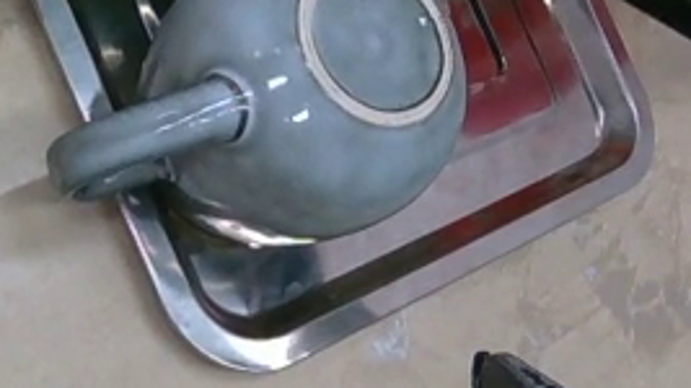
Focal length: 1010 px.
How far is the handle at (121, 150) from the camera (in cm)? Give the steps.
True span: about 5.8 cm
Edge pixels: (53, 178), (248, 100)
Span in the image = sqrt((248 - 53)^2 + (178 - 100)^2) = 210 px
Depth = focal length * true span / span in the image = 1010 * 5.8 / 210 = 27.9 cm
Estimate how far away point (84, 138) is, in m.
0.274
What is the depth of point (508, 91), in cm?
43.1
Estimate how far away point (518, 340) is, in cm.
40.1
